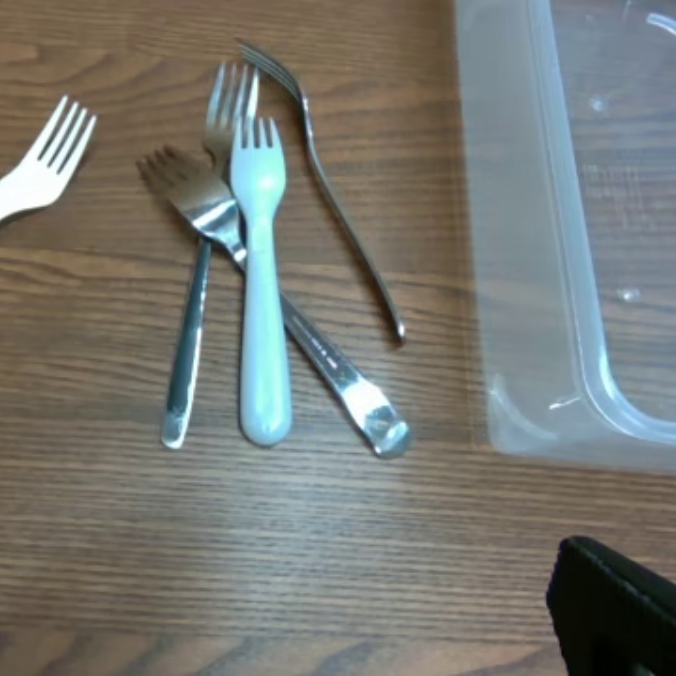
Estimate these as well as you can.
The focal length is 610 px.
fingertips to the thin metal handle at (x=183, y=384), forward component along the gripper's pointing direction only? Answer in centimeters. 16.1 centimeters.
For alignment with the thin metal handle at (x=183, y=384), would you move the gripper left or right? Left.
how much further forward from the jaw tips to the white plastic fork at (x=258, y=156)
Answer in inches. 8.8 inches.
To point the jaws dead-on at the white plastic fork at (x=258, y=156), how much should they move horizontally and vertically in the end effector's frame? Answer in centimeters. 0.1 centimeters to the right, then 2.3 centimeters up.
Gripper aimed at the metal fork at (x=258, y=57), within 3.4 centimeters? No.
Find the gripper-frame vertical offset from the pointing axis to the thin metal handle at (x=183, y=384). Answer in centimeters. 6.3 centimeters down.
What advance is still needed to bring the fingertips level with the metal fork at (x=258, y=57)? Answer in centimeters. 29.6 centimeters.
